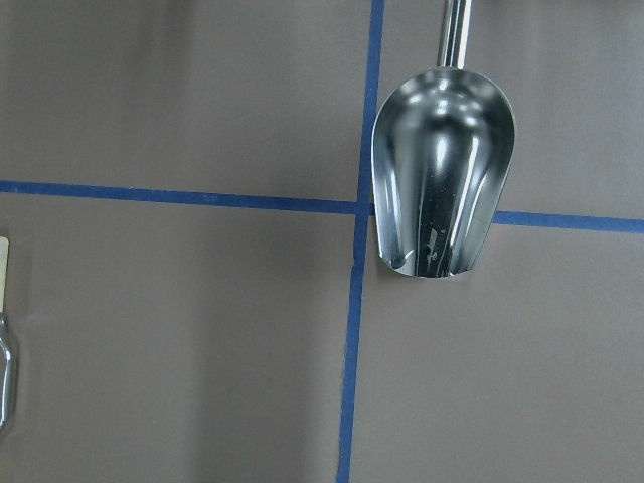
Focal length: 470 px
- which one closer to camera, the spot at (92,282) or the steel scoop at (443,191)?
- The steel scoop at (443,191)
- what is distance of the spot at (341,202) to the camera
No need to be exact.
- 36 cm
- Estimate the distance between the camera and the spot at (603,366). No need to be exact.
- 34 cm
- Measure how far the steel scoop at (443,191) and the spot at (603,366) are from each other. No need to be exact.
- 18 cm
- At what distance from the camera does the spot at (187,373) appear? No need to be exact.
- 37 cm
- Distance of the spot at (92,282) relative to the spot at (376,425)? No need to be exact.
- 25 cm
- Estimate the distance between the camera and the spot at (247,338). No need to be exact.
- 37 cm
